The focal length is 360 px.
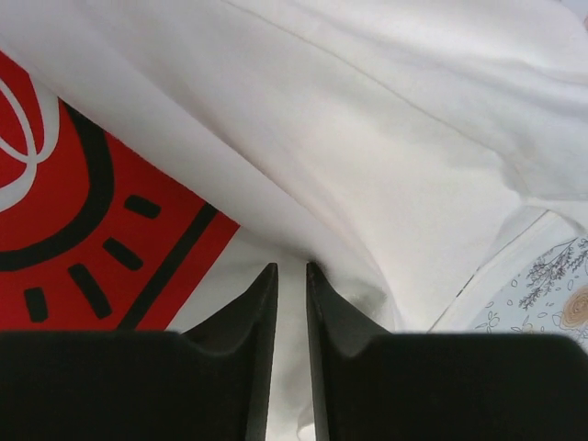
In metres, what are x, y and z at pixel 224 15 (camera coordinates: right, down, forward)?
(-0.023, -0.068, 0.117)

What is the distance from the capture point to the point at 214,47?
4.74 inches

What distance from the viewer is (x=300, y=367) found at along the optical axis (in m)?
0.187

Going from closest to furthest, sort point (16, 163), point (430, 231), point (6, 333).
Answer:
1. point (6, 333)
2. point (16, 163)
3. point (430, 231)

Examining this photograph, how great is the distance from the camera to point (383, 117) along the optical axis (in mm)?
147

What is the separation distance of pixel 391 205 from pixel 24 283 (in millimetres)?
152

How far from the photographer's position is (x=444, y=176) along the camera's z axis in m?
0.171

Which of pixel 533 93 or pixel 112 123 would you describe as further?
pixel 533 93

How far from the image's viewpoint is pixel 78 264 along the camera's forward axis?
0.434 feet

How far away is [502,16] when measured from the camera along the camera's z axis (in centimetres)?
14.2

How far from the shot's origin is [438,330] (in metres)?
0.215

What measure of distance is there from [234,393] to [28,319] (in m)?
0.122

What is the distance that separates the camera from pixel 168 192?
133 mm

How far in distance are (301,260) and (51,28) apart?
0.389ft

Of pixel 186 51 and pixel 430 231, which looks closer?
pixel 186 51

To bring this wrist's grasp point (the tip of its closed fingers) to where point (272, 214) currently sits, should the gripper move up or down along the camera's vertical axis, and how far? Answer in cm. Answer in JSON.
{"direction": "up", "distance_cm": 2.3}

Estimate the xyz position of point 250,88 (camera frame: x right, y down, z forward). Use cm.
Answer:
(-1.6, -4.9, 12.9)

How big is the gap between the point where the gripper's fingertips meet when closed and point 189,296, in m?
0.044

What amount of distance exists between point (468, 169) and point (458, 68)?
1.94 inches

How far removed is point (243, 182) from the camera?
140mm

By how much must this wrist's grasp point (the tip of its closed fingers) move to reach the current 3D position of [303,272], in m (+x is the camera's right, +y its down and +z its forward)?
(0.006, 0.003, 0.014)

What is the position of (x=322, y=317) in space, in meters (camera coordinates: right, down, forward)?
(0.007, 0.023, 0.090)

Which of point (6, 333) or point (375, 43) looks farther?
point (375, 43)

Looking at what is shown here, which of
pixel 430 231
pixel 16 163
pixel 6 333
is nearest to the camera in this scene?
pixel 6 333

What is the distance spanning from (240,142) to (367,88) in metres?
0.053

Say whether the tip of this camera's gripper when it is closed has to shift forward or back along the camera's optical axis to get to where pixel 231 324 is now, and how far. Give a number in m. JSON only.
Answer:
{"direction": "back", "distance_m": 0.065}
